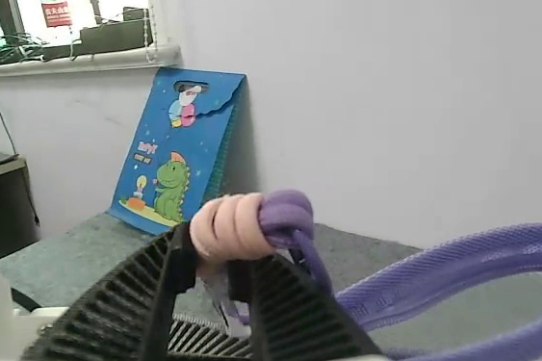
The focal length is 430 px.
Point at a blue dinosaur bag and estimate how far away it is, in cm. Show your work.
Position in the image: (180, 148)
Opposite edges: (152, 234), (206, 71)
Size in the image = sqrt((206 - 152)^2 + (234 - 71)^2) = 172 px
Real size ≈ 26.2 cm
Depth = focal length * real size / size in the image = 430 * 26.2 / 172 = 65.5 cm
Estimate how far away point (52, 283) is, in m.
0.577
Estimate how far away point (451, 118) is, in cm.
48.8
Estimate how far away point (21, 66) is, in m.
1.008
